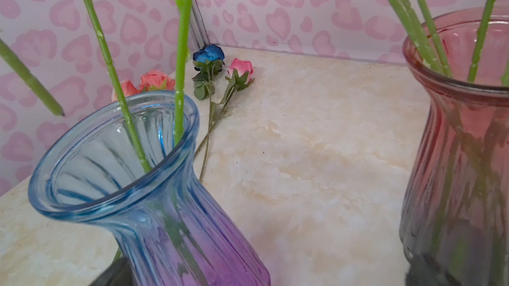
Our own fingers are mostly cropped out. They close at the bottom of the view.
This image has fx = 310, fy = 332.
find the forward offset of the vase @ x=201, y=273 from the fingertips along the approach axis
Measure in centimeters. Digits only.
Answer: 7.9
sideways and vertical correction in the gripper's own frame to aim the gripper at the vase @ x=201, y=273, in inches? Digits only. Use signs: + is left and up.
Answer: 1.9, -4.3
